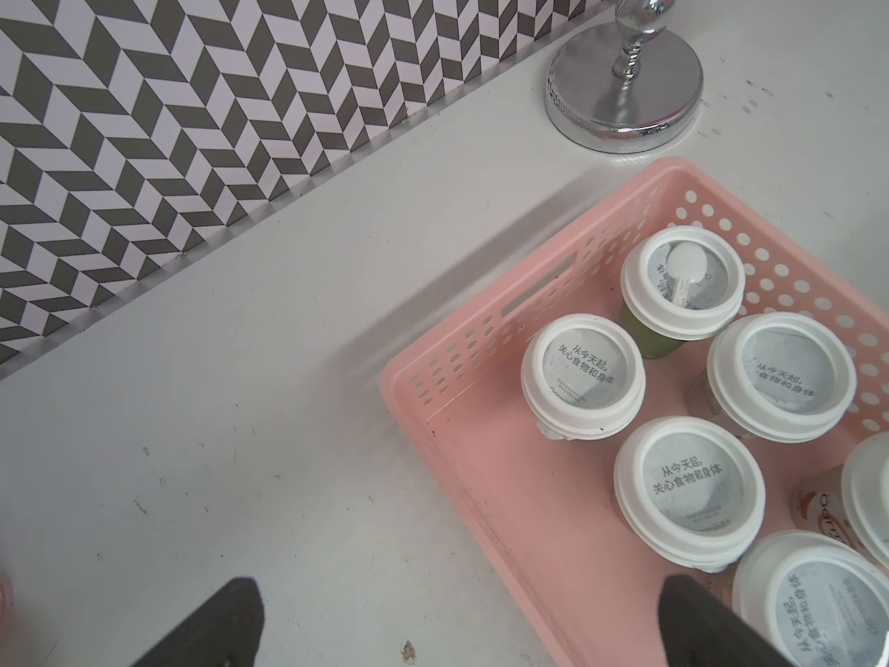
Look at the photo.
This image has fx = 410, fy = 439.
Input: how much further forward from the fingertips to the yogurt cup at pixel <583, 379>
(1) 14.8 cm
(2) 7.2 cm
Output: 1
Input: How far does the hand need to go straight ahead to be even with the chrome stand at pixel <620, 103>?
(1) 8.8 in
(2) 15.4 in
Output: 2
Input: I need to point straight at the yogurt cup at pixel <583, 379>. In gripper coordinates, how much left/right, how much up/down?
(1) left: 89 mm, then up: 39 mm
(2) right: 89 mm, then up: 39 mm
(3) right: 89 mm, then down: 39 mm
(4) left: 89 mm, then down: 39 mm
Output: 3
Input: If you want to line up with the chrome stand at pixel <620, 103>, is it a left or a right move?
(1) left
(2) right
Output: 2
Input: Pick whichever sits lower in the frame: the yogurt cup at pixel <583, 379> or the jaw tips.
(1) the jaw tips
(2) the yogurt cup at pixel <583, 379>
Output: 1
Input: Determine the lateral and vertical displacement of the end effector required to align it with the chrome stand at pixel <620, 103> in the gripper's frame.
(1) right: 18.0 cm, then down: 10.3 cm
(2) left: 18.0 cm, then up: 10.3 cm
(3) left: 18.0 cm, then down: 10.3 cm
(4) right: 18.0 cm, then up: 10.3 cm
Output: 4
